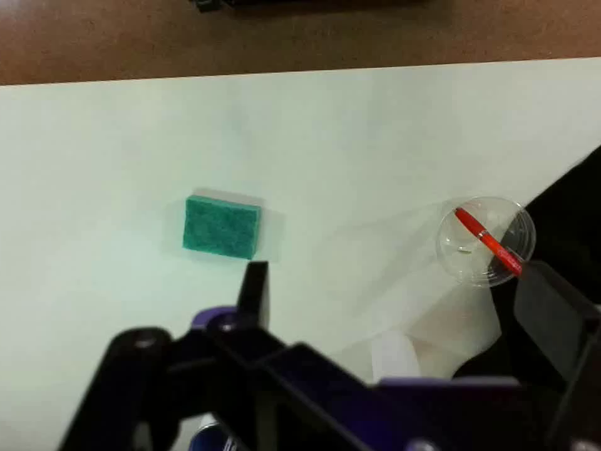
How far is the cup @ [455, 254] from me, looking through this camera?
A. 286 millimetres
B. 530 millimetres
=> B
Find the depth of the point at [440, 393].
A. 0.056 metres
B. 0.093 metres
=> B
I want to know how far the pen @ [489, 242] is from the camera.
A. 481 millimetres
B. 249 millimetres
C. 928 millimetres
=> A
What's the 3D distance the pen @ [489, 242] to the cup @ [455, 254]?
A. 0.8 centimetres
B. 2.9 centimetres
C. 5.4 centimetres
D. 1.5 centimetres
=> C
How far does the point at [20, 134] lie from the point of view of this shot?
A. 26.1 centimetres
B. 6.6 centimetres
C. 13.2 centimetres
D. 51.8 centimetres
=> D
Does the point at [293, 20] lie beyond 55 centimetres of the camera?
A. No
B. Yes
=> B
